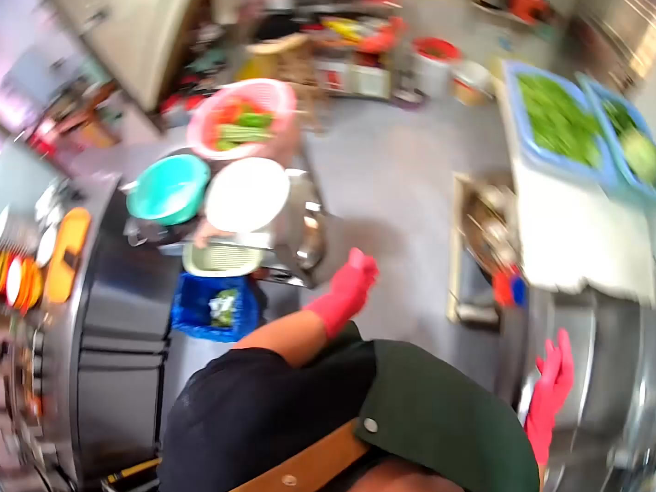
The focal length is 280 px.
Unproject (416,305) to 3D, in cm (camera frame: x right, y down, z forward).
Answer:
(44.8, 30.1, 136.8)

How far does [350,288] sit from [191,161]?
54.9 centimetres

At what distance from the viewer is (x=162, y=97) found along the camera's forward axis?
1.67 metres

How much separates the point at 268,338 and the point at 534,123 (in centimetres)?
77.3

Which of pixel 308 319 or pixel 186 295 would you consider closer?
pixel 308 319

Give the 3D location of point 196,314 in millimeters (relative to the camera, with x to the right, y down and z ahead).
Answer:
(-591, 302, 1152)

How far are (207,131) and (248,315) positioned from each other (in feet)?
2.38

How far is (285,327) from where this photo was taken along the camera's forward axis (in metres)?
0.41

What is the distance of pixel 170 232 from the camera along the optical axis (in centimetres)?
74.5

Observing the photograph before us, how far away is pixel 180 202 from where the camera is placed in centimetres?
68.4

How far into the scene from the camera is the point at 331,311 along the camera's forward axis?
0.48 m

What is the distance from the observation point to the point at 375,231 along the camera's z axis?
61.55 inches

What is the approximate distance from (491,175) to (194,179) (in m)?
1.55

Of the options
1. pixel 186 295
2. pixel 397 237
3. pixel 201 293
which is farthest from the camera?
pixel 397 237

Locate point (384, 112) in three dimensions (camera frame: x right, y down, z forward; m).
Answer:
(0.368, -0.885, 1.707)

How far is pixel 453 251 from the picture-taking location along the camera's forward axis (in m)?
1.33

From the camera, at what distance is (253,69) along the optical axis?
5.096ft

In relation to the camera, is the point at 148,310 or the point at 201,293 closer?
the point at 148,310

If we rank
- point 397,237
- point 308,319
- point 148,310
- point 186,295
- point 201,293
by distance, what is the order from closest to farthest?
point 308,319 → point 148,310 → point 186,295 → point 201,293 → point 397,237

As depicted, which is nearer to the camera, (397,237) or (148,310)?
(148,310)

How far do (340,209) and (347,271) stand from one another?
3.725 ft

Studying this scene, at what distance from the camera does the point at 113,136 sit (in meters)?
2.25

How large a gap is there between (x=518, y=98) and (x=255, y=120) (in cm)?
73.0
